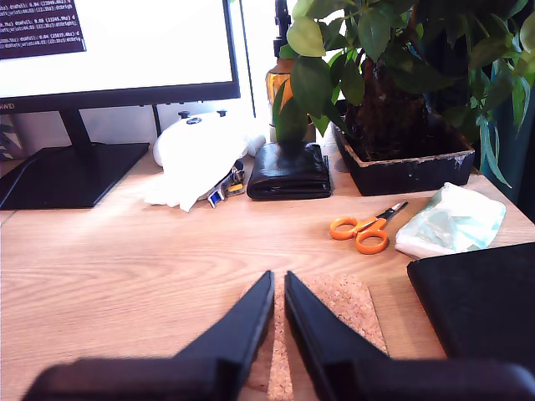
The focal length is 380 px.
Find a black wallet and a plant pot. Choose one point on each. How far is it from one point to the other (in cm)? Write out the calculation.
Black wallet: at (291, 171), depth ≈ 42.9 cm
Plant pot: at (401, 163), depth ≈ 39.0 cm
Offset in the image plane ≈ 11.1 cm
Depth offset = 42.9 − 39.0 = 3.9 cm
Straight-line distance = √(offset in the image plane² + depth offset²) = √(11.1² + 3.9²) = 11.8 cm
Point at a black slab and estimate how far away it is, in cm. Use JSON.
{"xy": [476, 301], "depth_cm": 24.3}
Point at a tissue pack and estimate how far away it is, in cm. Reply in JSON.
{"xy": [451, 220], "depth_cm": 32.4}
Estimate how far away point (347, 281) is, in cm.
29.7
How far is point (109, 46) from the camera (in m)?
0.394
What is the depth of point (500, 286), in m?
0.251
